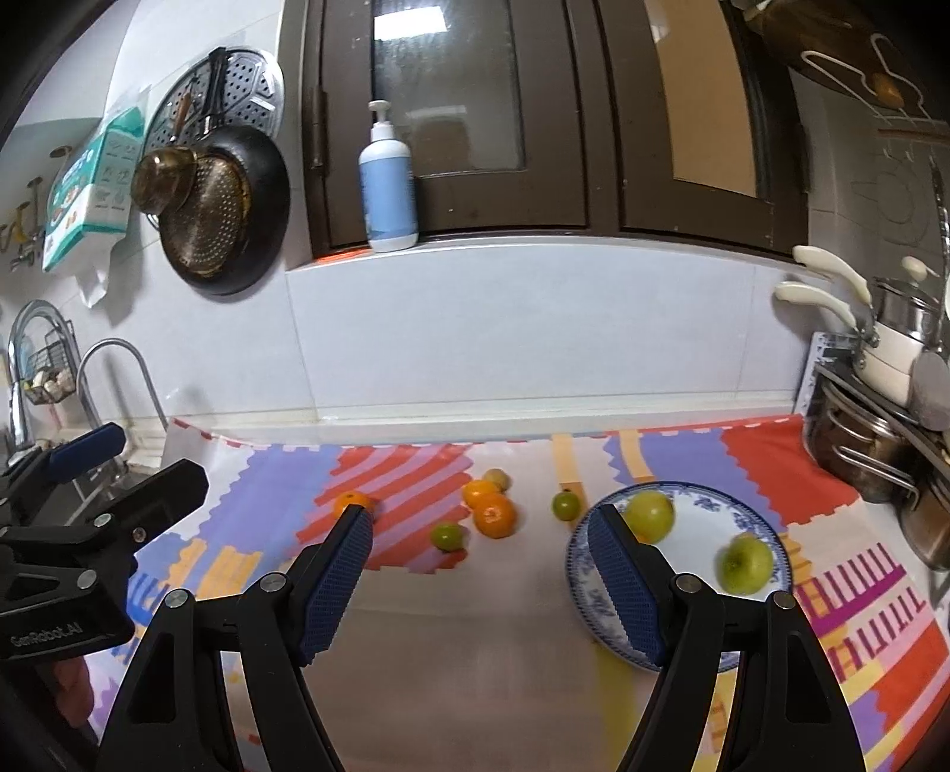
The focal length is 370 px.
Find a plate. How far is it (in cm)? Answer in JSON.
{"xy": [711, 515], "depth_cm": 30.7}
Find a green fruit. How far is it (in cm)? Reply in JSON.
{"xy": [648, 515], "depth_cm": 28.3}
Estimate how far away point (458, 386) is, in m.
0.440
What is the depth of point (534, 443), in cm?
44.2
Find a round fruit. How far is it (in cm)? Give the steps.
Position in the image: (493, 515)
Endpoints: (494, 492), (494, 538)
Size in pixels = 538 − 492 = 46 px
Actual size ≈ 4.2 cm
Distance = focal length × actual size ÷ size in pixels = 370 × 4.2 ÷ 46 = 33.8 cm
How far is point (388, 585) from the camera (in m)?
0.282
